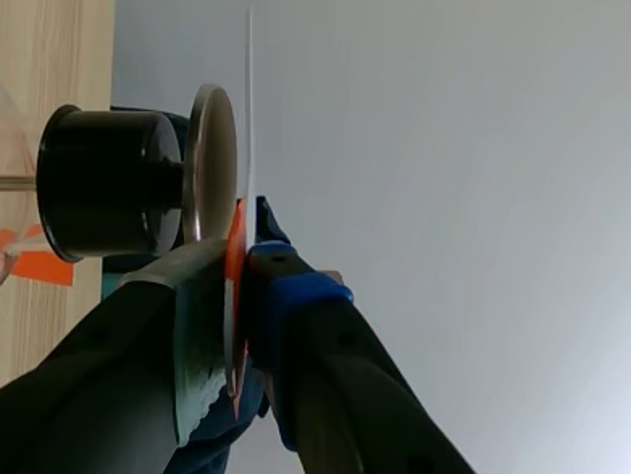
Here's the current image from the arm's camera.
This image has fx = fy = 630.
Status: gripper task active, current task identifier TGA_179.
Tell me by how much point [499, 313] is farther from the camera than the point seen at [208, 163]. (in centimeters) 107.4 centimeters
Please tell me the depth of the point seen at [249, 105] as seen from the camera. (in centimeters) 95.8 centimeters
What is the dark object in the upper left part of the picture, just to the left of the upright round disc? It is a glossy black cylindrical object.
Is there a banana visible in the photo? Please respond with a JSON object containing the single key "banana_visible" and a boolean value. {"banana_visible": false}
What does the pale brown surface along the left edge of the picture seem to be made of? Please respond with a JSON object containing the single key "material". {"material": "wood"}
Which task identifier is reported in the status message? The identifier is TGA_179.
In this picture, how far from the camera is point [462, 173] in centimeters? 103.1 centimeters
